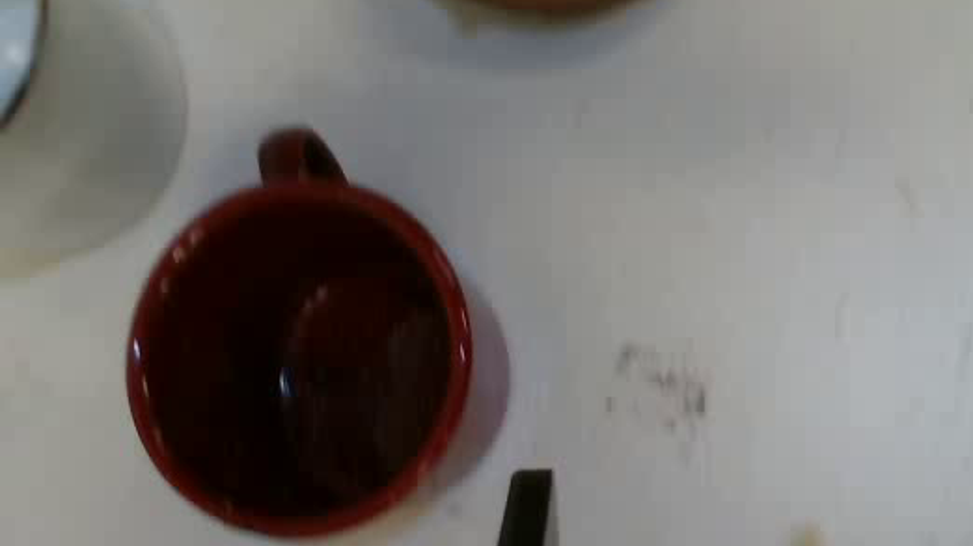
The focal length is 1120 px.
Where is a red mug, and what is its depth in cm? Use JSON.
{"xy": [301, 340], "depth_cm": 40.4}
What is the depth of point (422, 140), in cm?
41.4
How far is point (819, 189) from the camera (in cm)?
39.2
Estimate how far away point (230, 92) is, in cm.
42.7
